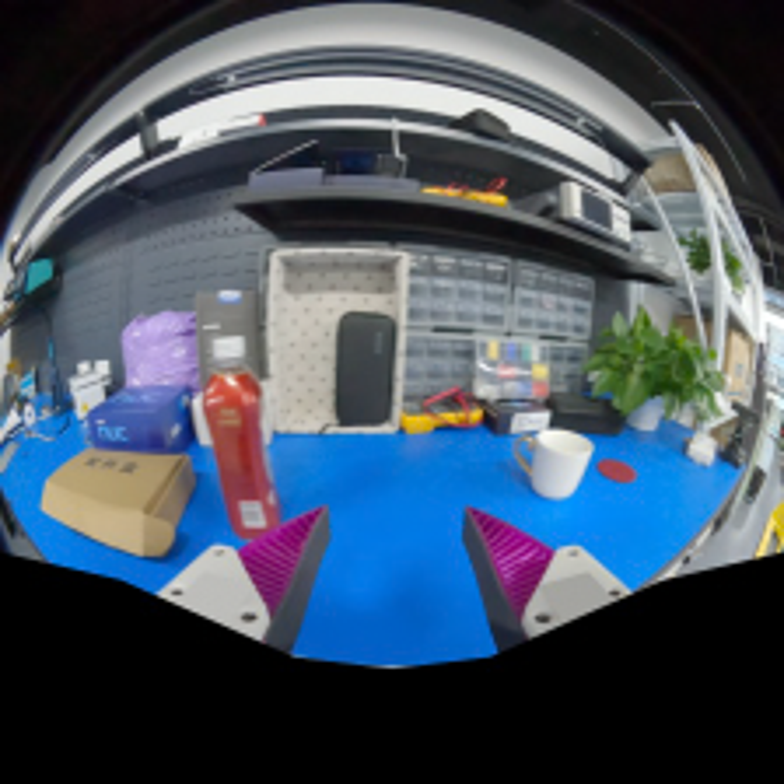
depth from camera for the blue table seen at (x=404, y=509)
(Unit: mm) 378 mm.
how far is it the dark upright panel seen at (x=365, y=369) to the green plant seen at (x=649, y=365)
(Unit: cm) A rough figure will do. 61 cm.
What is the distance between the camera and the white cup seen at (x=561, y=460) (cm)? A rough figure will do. 35 cm.
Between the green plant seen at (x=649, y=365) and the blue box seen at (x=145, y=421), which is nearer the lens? The blue box.
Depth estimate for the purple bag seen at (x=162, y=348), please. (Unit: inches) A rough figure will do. 20 in.
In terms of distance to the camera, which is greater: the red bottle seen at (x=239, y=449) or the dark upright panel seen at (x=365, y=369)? The dark upright panel.
